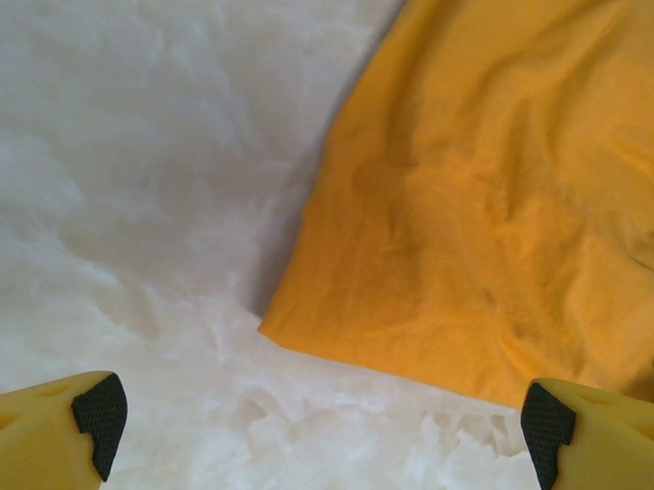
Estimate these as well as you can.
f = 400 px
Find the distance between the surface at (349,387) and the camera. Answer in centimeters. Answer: About 18.4 cm
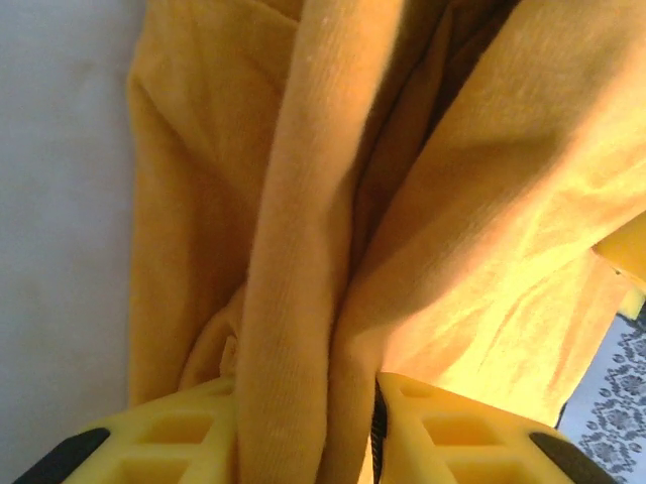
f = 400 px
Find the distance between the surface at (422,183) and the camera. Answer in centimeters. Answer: About 7.7 cm
